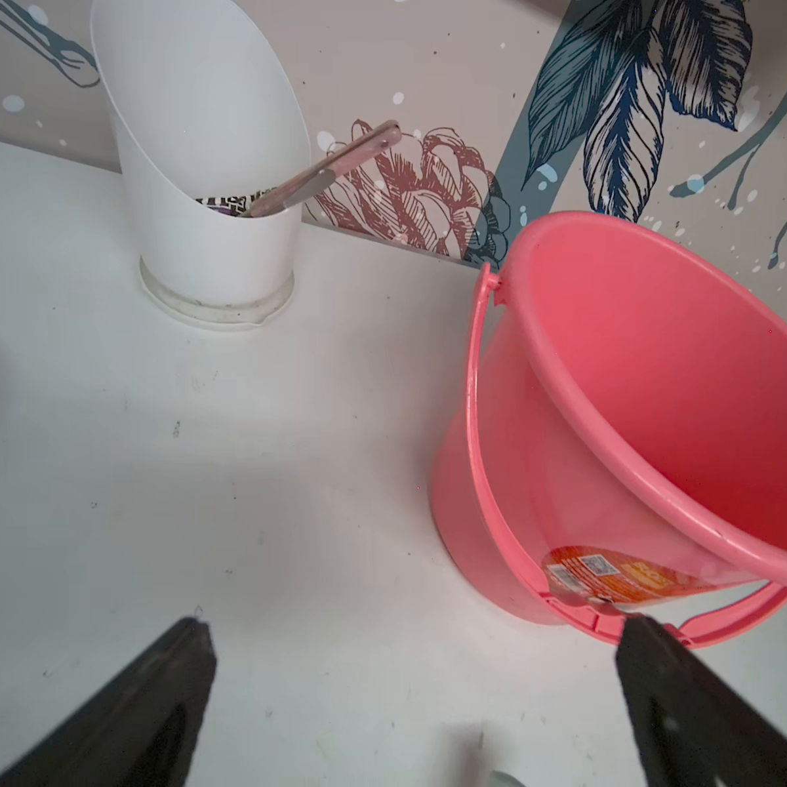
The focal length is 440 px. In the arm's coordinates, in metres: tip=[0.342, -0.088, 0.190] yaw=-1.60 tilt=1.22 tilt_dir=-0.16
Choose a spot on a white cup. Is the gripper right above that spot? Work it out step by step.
White cup: at (209, 126)
Spot straight below the gripper: (299, 731)
Error right in the picture ≈ -0.133 m
Error up in the picture ≈ 0.313 m
Picture right, in the arm's axes = (cos(yaw), sin(yaw)) = (cos(-1.60), sin(-1.60)) = (-0.029, -1.000)
Picture up, in the arm's axes = (-sin(yaw), cos(yaw)) = (1.000, -0.029)
Move = error right × picture right + error up × picture up = -0.133 × (-0.029, -1.000) + 0.313 × (1.000, -0.029) = (0.317, 0.124) m
Goal = tip + move = (0.342, -0.088) + (0.317, 0.124) = (0.659, 0.036) m
Length of the move = √(0.317² + 0.124²) = 0.340 m
Lined up (within 0.02 m)? 0.340 ≥ 0.02, so no
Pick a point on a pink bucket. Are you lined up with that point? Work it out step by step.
Pink bucket: at (576, 520)
Spot straight below the gripper: (299, 731)
Error right in the picture ≈ 0.092 m
Error up in the picture ≈ 0.062 m
Picture right, in the arm's axes = (cos(yaw), sin(yaw)) = (cos(-1.60), sin(-1.60)) = (-0.029, -1.000)
Picture up, in the arm's axes = (-sin(yaw), cos(yaw)) = (1.000, -0.029)
Move = error right × picture right + error up × picture up = 0.092 × (-0.029, -1.000) + 0.062 × (1.000, -0.029) = (0.059, -0.094) m
Goal = tip + move = (0.342, -0.088) + (0.059, -0.094) = (0.401, -0.182) m
Length of the move = √(0.059² + (-0.094)²) = 0.111 m
Lined up (within 0.02 m)? 0.111 ≥ 0.02, so no
